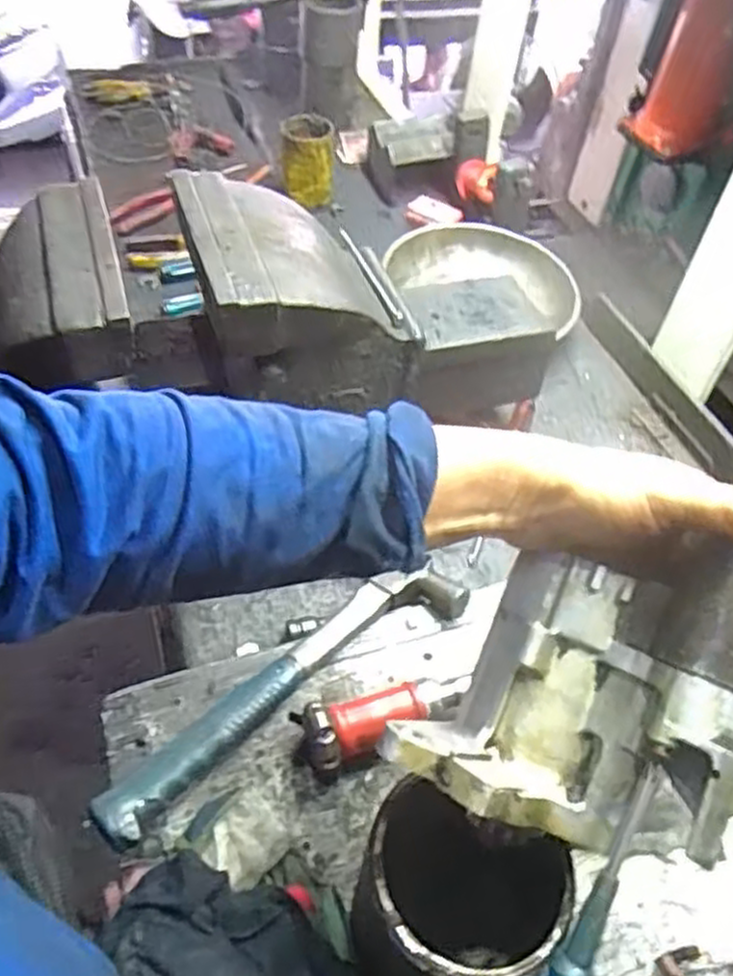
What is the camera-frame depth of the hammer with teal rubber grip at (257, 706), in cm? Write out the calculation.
Edge pixels: (93, 826), (443, 576)
Actual size across the view ≈ 33.4 cm
Size in pixels = √((443 − 93)² + (826 − 576)²) = 430 px
Focal length ≈ 770 px
Distance = focal length × actual size ÷ size in pixels = 770 × 33.4 ÷ 430 = 59.8 cm
